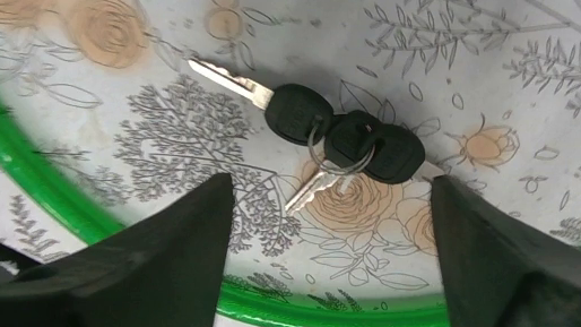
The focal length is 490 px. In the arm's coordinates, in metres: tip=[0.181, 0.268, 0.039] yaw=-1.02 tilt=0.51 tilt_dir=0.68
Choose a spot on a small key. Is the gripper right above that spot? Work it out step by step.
Small key: at (298, 111)
Where the gripper would land: (338, 147)
Error right in the image ≈ -0.014 m
Error up in the image ≈ 0.013 m
Image right, in the arm's axes = (cos(yaw), sin(yaw)) = (cos(-1.02), sin(-1.02)) = (0.523, -0.852)
Image up, in the arm's axes = (-sin(yaw), cos(yaw)) = (0.852, 0.523)
Move = error right * image right + error up * image up = -0.014 * (0.523, -0.852) + 0.013 * (0.852, 0.523) = (0.004, 0.019) m
Target = tip + move = (0.181, 0.268) + (0.004, 0.019) = (0.185, 0.287) m
Length of the move = sqrt(0.004^2 + 0.019^2) = 0.019 m
Lined up (within 0.02 m)? 0.019 < 0.02, so yes
